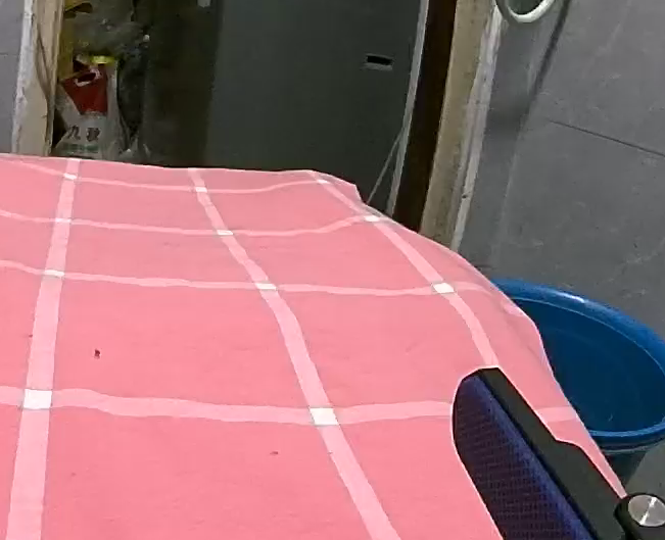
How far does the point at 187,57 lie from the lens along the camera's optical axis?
1.303 metres

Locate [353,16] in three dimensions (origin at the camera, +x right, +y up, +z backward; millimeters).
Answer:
(63, 546, -1296)

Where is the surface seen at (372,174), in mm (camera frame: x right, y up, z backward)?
(96, 222, -1463)

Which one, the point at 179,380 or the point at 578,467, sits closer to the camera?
the point at 578,467

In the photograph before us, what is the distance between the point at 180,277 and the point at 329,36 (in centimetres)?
109.1

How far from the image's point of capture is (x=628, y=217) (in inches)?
35.45

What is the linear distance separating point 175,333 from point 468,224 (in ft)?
3.112

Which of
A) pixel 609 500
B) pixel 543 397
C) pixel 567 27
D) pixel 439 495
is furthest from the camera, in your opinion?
pixel 567 27

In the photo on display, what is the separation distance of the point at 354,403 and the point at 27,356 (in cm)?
12.8

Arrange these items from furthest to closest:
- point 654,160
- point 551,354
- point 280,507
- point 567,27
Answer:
point 567,27 → point 654,160 → point 551,354 → point 280,507

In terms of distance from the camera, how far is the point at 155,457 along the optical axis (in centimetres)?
19.0

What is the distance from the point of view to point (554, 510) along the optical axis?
8.4 centimetres

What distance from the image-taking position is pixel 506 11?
2.939ft

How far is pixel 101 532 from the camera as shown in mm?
157

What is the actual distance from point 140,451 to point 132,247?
181 mm

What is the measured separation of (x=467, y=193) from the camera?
1.115 m

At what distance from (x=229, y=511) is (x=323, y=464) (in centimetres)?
4.1

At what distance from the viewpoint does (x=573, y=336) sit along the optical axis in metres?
0.625

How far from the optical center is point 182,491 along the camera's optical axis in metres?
0.181

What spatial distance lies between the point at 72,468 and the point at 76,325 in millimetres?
80

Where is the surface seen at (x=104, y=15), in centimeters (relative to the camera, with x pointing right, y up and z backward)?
(-63.4, 72.8, -160.1)

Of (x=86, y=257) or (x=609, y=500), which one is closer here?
(x=609, y=500)

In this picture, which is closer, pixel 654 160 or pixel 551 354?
pixel 551 354
